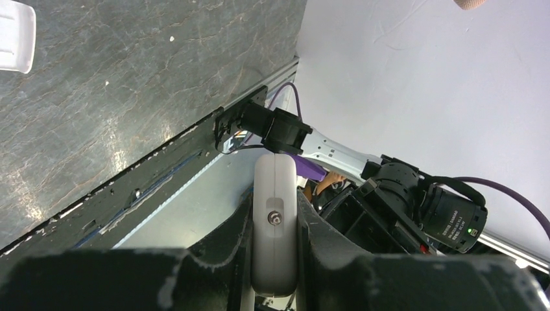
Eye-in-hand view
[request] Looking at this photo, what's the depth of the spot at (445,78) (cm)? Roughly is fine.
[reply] Approx. 68 cm
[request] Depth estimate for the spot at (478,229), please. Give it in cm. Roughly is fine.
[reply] Approx. 28 cm
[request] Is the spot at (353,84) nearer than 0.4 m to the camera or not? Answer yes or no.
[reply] No
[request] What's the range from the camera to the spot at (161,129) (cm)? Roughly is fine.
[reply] Approx. 40 cm
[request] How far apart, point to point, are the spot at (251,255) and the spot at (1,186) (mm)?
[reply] Approx. 268 mm
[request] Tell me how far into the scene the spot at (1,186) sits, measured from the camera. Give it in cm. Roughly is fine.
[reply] Approx. 24 cm
